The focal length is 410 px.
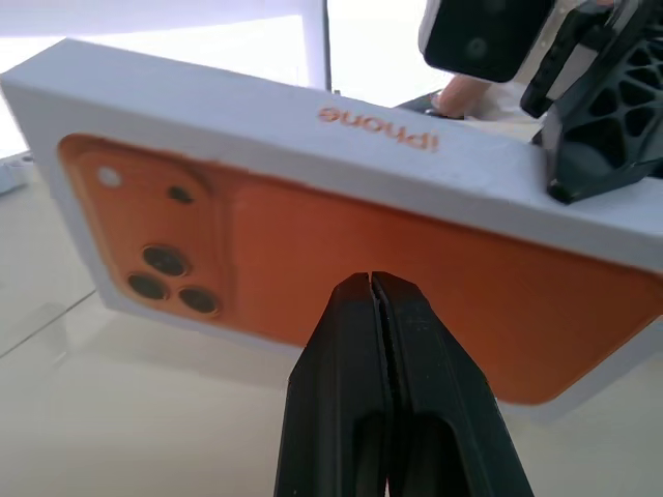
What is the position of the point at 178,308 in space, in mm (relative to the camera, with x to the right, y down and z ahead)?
(-60, 23, 157)

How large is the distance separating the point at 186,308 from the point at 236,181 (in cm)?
7.0

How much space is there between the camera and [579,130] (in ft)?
0.320

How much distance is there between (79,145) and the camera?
0.111 metres

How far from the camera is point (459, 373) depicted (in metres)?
0.063

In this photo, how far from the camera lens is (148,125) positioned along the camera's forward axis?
10.2 cm

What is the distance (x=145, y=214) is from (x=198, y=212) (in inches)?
0.76

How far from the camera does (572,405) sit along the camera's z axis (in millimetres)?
148

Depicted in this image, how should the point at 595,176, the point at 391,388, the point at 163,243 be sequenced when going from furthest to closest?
the point at 163,243 → the point at 595,176 → the point at 391,388

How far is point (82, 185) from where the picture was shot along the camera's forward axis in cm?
12.2

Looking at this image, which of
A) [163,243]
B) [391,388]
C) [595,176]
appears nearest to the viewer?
[391,388]

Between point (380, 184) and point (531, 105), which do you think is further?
point (531, 105)

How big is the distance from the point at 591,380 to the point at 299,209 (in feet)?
0.366

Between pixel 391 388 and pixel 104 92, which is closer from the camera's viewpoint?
pixel 391 388

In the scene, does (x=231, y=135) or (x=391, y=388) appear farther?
(x=231, y=135)

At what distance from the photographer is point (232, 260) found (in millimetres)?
131

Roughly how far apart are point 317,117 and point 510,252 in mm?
60

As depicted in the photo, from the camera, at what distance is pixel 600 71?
4.05 inches

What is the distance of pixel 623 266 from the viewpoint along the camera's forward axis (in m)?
0.098

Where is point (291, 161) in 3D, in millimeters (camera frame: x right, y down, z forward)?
(-10, -22, 99)

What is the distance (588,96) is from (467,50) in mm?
80

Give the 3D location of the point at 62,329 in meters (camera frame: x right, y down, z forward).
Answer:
(-0.164, 0.049, 0.243)
